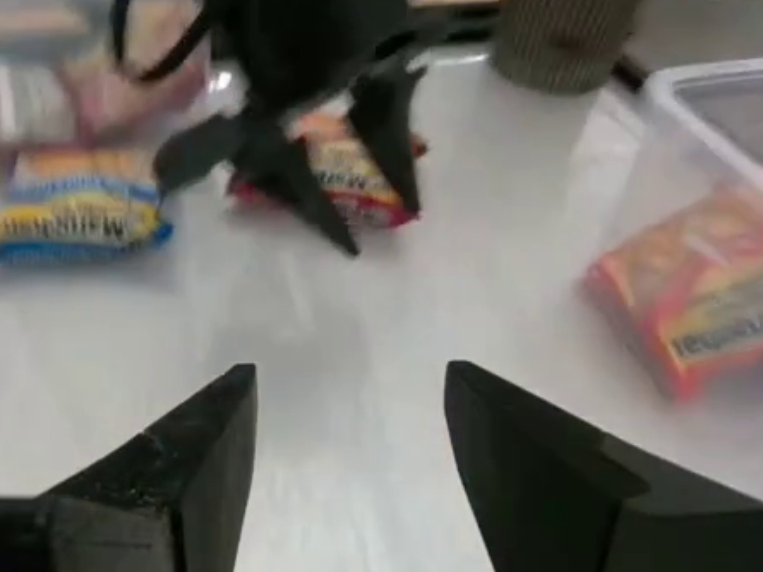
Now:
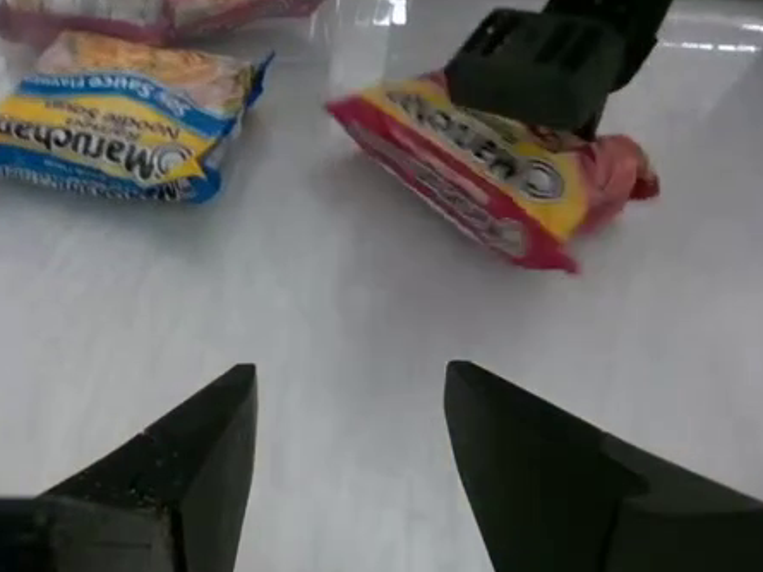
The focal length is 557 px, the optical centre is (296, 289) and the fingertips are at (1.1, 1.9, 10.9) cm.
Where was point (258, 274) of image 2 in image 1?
[211, 285]
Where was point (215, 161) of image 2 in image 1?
[164, 215]
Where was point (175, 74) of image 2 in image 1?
[111, 166]
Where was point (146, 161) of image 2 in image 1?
[117, 227]
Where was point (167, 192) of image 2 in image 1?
[136, 245]
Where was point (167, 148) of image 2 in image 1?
[128, 215]
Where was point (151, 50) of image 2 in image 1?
[89, 154]
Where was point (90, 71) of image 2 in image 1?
[52, 178]
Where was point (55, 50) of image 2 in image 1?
[22, 169]
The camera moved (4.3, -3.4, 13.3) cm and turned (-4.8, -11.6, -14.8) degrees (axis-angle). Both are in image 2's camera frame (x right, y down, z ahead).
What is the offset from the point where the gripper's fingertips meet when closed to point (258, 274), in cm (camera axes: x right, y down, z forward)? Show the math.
Same point in image 1: (211, 285)
Lens distortion: small
With the camera's turn undone = (211, 285) rotated by (4.8, 11.6, 14.8) degrees = (333, 232)
Shift in x = 333 − 258 = 75 px
Pixels from centre = 333 − 296 = 37 px
Depth = (focal length × move right − pixels from centre × move ahead) ÷ shift = (557 × 4.3 − 37 × 13.3) ÷ 75 = (2395.1 − 492.1) ÷ 75 = 1903 ÷ 75 = 25.4 cm
Right of the camera = (x − centre x) × depth ÷ focal length = (258 − 296) × 25.4 ÷ 557 = -1.7 cm
Down from the camera = (y − centre y) × depth ÷ focal length = (274 − 289) × 25.4 ÷ 557 = -0.7 cm
From the fingertips = (right, down, depth) − fingertips = (-1.7, -0.7, 25.4) − (1.1, 1.9, 10.9) = (-2.8, -2.6, 14.5) cm
Is that point where the fingertips would close? no
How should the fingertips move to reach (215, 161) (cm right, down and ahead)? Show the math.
Same point in image 1: (164, 215)
Lens distortion: small
With the camera's turn undone = (164, 215) rotated by (4.8, 11.6, 14.8) degrees = (306, 153)
Shift in x = 306 − 215 = 91 px
Pixels from centre = 306 − 296 = 10 px
Depth = (focal length × move right − pixels from centre × move ahead) ÷ shift = (557 × 4.3 − 10 × 13.3) ÷ 91 = (2395.1 − 133) ÷ 91 = 2262.1 ÷ 91 = 24.9 cm
Right of the camera = (x − centre x) × depth ÷ focal length = (215 − 296) × 24.9 ÷ 557 = -3.6 cm
Down from the camera = (y − centre y) × depth ÷ focal length = (161 − 289) × 24.9 ÷ 557 = -5.7 cm
From the fingertips = (right, down, depth) − fingertips = (-3.6, -5.7, 24.9) − (1.1, 1.9, 10.9) = (-4.7, -7.6, 14.0) cm
Is that point where the fingertips would close? no
